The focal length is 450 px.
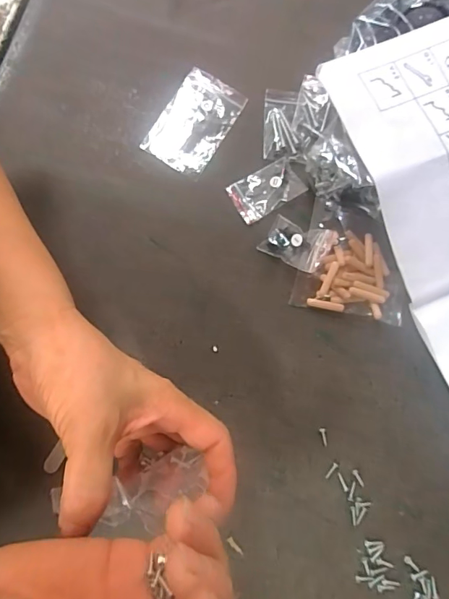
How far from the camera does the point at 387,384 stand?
1.214 ft

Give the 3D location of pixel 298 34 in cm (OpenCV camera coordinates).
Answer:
(7.1, -25.1, 40.9)

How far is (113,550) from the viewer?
0.209 meters

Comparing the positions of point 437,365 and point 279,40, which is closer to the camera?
point 437,365

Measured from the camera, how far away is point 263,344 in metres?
0.372

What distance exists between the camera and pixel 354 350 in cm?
37.2

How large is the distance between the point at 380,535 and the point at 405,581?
0.116ft

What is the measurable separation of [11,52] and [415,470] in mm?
500

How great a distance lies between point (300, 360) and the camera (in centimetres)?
37.1

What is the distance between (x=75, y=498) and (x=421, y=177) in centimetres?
30.9

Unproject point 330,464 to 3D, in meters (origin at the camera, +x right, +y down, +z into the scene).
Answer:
(0.083, 0.125, 0.362)

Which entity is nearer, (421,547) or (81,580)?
(81,580)

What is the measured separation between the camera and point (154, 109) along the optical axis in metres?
0.397

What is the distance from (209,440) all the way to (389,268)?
212 millimetres

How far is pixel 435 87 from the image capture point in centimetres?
34.7

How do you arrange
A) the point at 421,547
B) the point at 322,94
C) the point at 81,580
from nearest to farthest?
the point at 81,580 → the point at 421,547 → the point at 322,94

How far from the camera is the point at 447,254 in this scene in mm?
357

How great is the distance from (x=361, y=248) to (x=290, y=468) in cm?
18.4

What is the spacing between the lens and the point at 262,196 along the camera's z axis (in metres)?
0.387

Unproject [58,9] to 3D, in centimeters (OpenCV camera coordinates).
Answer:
(-15.6, -27.7, 40.9)

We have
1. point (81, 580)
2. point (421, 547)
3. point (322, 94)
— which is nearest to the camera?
point (81, 580)

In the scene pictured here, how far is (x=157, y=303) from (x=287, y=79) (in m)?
0.234

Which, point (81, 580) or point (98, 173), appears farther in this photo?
point (98, 173)
